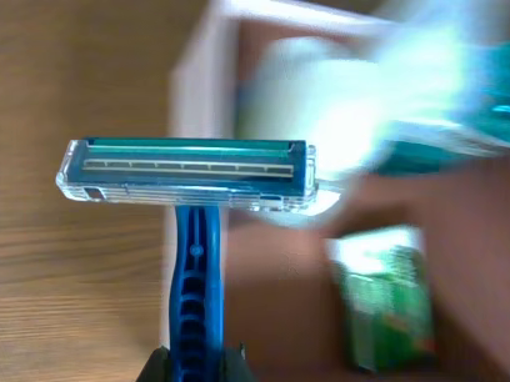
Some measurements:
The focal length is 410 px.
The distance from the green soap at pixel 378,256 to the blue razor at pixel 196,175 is 22.0 cm.
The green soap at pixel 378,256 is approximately 5.6 cm in width.
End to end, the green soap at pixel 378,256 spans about 9.4 cm.
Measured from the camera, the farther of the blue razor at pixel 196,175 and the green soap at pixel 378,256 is the green soap.
